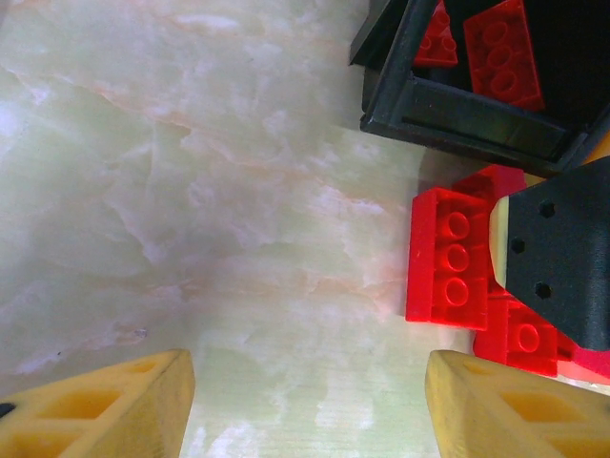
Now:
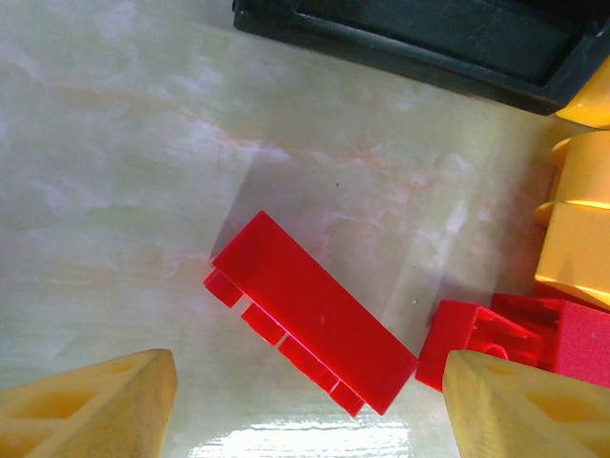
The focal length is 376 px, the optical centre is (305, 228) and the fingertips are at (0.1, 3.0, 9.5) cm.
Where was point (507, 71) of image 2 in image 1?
[531, 153]
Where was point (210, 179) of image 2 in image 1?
[334, 225]
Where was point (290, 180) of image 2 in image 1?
[384, 226]
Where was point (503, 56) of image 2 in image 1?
[528, 145]
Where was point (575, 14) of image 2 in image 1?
[572, 119]
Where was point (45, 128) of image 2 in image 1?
[235, 191]
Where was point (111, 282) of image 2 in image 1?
[276, 294]
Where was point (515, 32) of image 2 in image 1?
[534, 130]
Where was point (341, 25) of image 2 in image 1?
[427, 128]
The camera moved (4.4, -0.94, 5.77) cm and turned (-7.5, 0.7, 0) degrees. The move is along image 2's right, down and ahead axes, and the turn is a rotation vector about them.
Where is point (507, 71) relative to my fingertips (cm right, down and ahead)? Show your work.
Same point in image 1: (531, 153)
Lens distortion: small
Without the rotation = (531, 153) rotated by (7.5, -0.7, 0) degrees = (533, 101)
Parallax in y = 101 - 71 = 30 px
Pixels from centre = 101 - 228 = -127 px
Depth = (focal length * move down - pixels from centre * move ahead) / parallax = (376 * (-0.94) - (-127) * 5.77) / 30 = (-353.44 - (-732.79)) / 30 = 379.35 / 30 = 12.6 cm
Right of the camera = (x - centre x) * depth / focal length = (507 - 305) * 12.6 / 376 = 6.8 cm
Down from the camera = (y - centre y) * depth / focal length = (71 - 228) * 12.6 / 376 = -5.3 cm
Offset = (right, down, depth) - fingertips = (6.8, -5.3, 12.6) - (0.1, 3.0, 9.5) = (6.7, -8.3, 3.1) cm
Between the fingers? no
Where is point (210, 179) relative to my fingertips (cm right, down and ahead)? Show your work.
Same point in image 1: (334, 225)
Lens distortion: small
Without the rotation = (334, 225) rotated by (7.5, -0.7, 0) degrees = (330, 175)
Parallax in x = 330 - 210 = 120 px
Pixels from centre = 330 - 305 = 25 px
Depth = (focal length * move right - pixels from centre * move ahead) / parallax = (376 * 4.4 - 25 * 5.77) / 120 = (1654.4 - 144.25) / 120 = 1510.15 / 120 = 12.6 cm
Right of the camera = (x - centre x) * depth / focal length = (210 - 305) * 12.6 / 376 = -3.2 cm
Down from the camera = (y - centre y) * depth / focal length = (179 - 228) * 12.6 / 376 = -1.6 cm
Offset = (right, down, depth) - fingertips = (-3.2, -1.6, 12.6) - (0.1, 3.0, 9.5) = (-3.3, -4.6, 3.1) cm
Between the fingers? no
